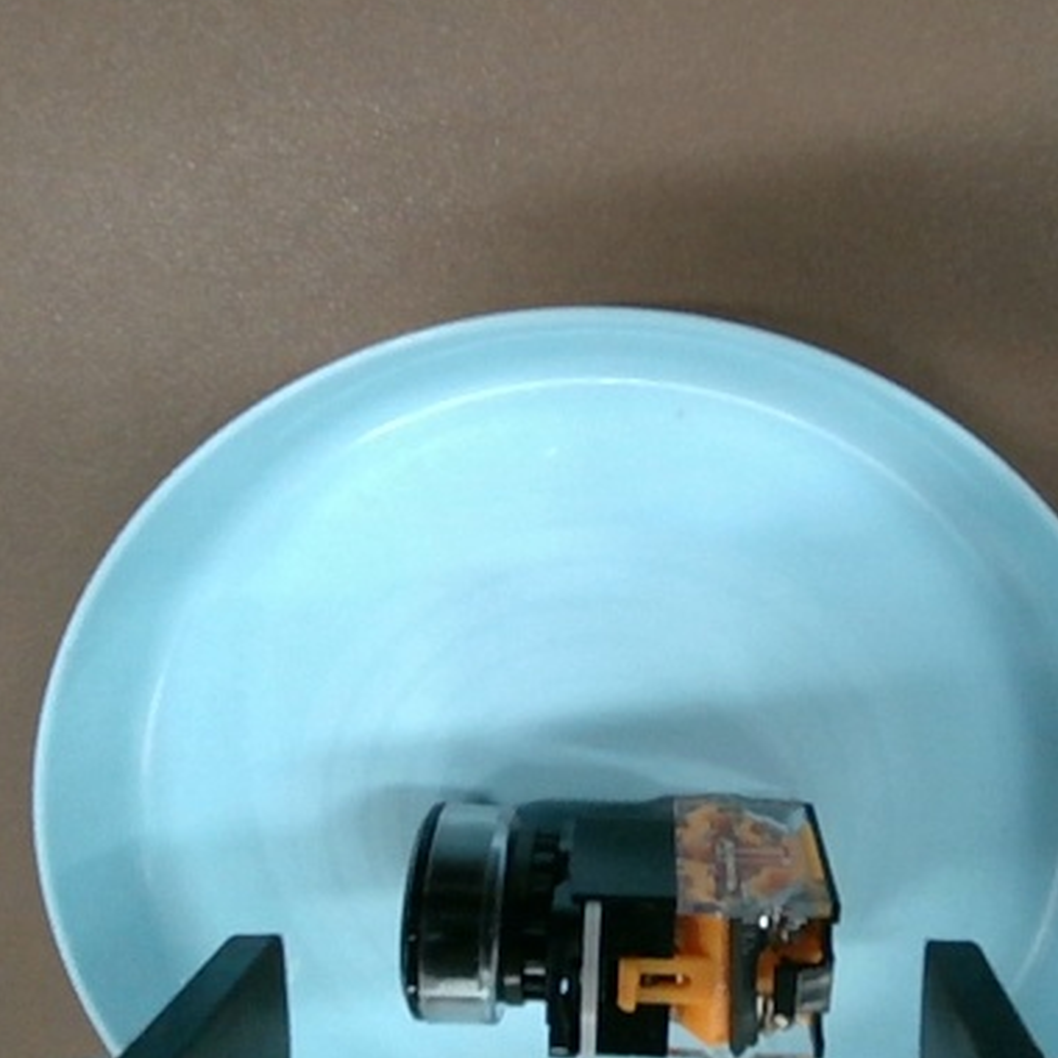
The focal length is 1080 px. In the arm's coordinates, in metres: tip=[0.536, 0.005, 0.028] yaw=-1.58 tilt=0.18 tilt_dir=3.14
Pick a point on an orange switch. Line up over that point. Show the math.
Orange switch: pixel (664, 928)
Spot straight below the gripper: (603, 998)
Error right in the image ≈ 0.010 m
Error up in the image ≈ 0.011 m
Image right, in the arm's axes = (cos(yaw), sin(yaw)) = (cos(-1.58), sin(-1.58)) = (-0.009, -1.000)
Image up, in the arm's axes = (-sin(yaw), cos(yaw)) = (1.000, -0.009)
Move = error right × image right + error up × image up = 0.010 × (-0.009, -1.000) + 0.011 × (1.000, -0.009) = (0.011, -0.010) m
Goal = tip + move = (0.536, 0.005) + (0.011, -0.010) = (0.547, -0.005) m
Distance to move = √(0.011² + (-0.010)²) = 0.015 m
Lined up before the move (within 0.02 m)? 0.015 < 0.02, so yes
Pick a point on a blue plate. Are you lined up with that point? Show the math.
Blue plate: pixel (329, 552)
Spot straight below the gripper: (603, 998)
Error right in the image ≈ -0.044 m
Error up in the image ≈ 0.064 m
Image right, in the arm's axes = (cos(yaw), sin(yaw)) = (cos(-1.58), sin(-1.58)) = (-0.009, -1.000)
Image up, in the arm's axes = (-sin(yaw), cos(yaw)) = (1.000, -0.009)
Move = error right × image right + error up × image up = -0.044 × (-0.009, -1.000) + 0.064 × (1.000, -0.009) = (0.064, 0.043) m
Goal = tip + move = (0.536, 0.005) + (0.064, 0.043) = (0.600, 0.048) m
Distance to move = √(0.064² + 0.043²) = 0.077 m
Lined up (within 0.02 m)? 0.077 ≥ 0.02, so no
